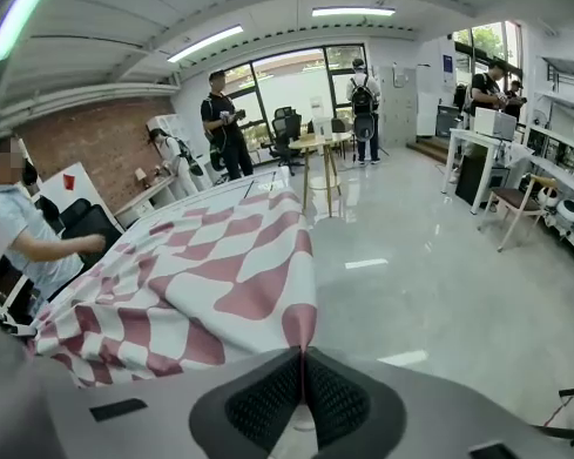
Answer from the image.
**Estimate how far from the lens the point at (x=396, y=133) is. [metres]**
Approximately 3.985 metres

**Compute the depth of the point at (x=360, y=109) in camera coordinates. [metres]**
Approximately 2.653 metres

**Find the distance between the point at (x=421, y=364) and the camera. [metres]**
Approximately 0.609 metres

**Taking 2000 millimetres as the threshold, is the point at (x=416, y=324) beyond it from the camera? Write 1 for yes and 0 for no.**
0

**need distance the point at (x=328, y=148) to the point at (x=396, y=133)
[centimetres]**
Approximately 371.3 centimetres

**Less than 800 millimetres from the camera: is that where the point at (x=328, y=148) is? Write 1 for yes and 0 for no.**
0

